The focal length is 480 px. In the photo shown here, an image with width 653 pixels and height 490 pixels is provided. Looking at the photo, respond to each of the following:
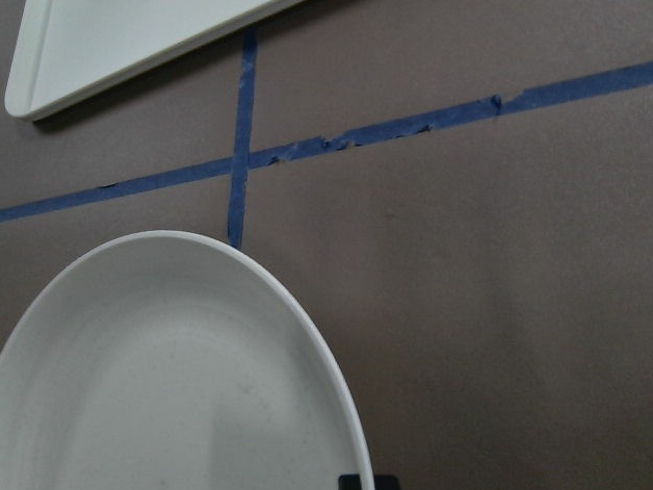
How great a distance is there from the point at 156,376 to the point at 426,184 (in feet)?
0.495

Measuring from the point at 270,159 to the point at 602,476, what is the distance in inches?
7.32

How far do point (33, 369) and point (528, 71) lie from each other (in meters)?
0.263

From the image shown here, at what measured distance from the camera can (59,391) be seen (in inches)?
9.34

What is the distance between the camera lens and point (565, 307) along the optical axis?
16.6 cm

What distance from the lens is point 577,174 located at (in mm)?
177

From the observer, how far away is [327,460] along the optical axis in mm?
177

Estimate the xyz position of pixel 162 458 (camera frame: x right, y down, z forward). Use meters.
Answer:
(-0.073, 0.095, 0.214)

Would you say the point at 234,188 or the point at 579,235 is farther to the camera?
the point at 234,188

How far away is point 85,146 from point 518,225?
10.59 inches

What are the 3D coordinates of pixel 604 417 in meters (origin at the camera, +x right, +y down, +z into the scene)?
(0.088, 0.055, 0.152)

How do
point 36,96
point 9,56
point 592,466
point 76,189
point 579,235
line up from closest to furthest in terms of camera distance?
point 592,466, point 579,235, point 76,189, point 36,96, point 9,56

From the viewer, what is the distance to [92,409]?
0.236 m

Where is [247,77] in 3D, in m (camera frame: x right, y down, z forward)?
(-0.043, -0.093, 0.266)

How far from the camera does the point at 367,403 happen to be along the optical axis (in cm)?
18.5

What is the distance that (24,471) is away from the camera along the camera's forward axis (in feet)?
0.755

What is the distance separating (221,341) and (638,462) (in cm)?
15.6

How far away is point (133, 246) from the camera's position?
20.4 centimetres

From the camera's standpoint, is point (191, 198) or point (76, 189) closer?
point (191, 198)

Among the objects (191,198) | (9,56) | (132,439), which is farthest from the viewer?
(9,56)

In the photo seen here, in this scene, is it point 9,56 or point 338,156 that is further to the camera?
point 9,56

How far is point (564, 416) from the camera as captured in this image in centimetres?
15.6

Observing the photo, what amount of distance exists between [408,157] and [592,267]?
84 millimetres
